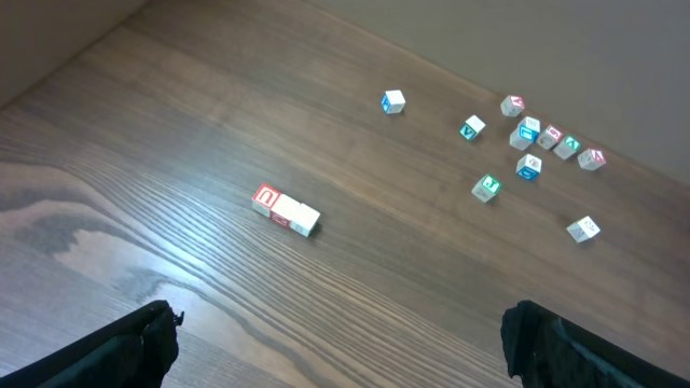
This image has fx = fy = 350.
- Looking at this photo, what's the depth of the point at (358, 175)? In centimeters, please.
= 56.4
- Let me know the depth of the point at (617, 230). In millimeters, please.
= 629
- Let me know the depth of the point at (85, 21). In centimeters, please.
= 54.7
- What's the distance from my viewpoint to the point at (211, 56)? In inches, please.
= 24.1
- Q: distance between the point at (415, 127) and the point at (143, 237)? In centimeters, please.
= 46.6
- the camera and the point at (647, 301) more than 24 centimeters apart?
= yes
